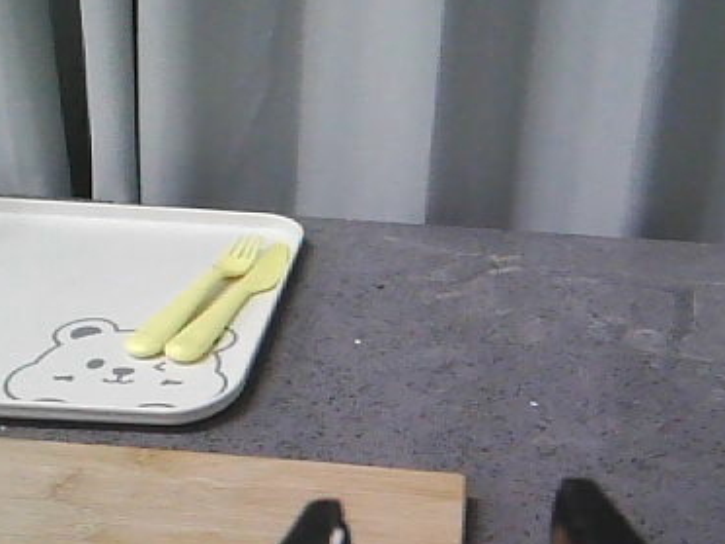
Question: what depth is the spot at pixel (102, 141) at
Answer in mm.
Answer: ~759 millimeters

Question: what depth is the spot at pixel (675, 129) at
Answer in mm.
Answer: ~708 millimeters

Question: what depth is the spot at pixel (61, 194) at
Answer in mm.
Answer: ~792 millimeters

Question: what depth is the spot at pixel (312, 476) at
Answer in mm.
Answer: ~429 millimeters

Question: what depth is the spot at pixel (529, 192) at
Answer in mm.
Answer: ~746 millimeters

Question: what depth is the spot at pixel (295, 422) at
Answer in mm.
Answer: ~496 millimeters

